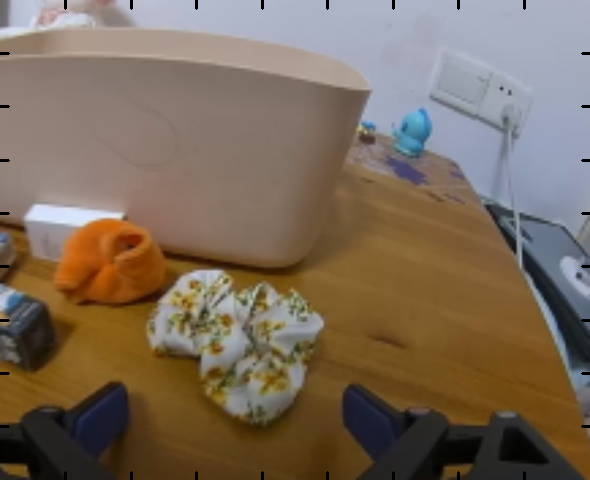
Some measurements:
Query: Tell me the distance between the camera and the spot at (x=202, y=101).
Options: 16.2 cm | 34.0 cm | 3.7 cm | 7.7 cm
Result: 16.2 cm
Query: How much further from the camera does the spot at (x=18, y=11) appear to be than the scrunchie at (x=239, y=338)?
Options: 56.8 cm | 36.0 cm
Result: 36.0 cm
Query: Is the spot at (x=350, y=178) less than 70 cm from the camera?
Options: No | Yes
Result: Yes
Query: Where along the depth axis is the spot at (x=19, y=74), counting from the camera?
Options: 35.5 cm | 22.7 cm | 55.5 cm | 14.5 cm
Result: 14.5 cm
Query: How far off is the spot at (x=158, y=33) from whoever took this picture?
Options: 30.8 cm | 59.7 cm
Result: 30.8 cm
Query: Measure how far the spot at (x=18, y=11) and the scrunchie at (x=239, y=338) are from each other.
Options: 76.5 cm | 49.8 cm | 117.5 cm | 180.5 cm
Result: 76.5 cm
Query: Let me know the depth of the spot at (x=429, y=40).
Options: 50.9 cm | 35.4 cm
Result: 50.9 cm
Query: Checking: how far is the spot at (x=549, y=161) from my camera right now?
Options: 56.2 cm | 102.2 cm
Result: 56.2 cm
